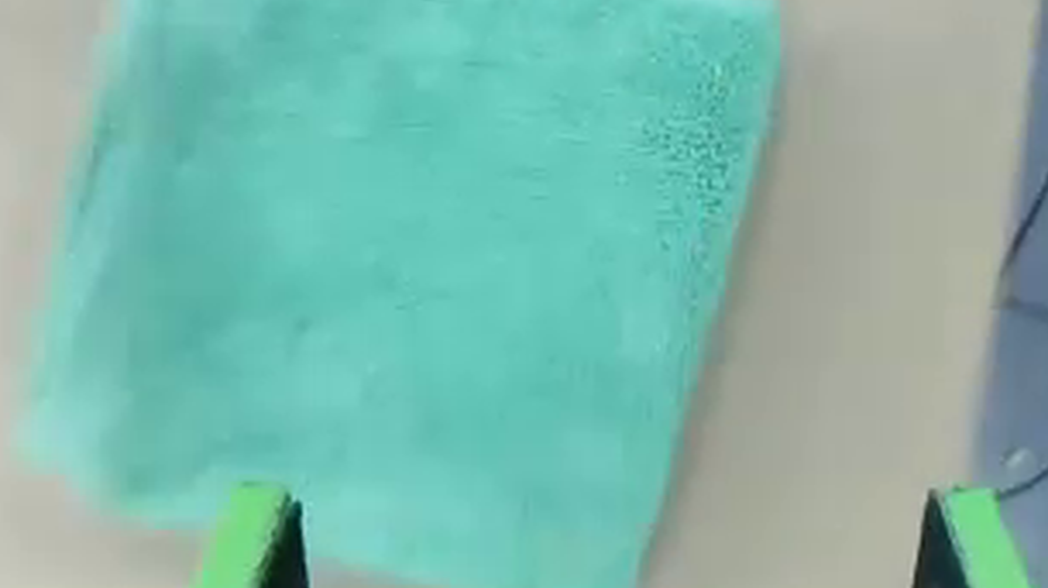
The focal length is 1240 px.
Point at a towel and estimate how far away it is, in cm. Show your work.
Position in the image: (414, 238)
Edges: (96, 91), (727, 270)
Size in pixels = √((727 − 96)² + (270 − 91)²) = 656 px
Real size ≈ 17.4 cm
Distance from the camera = focal length × real size / size in pixels = 1240 × 17.4 / 656 = 32.9 cm
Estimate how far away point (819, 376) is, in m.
0.35
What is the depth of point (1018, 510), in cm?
124.3
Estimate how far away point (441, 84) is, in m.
0.32
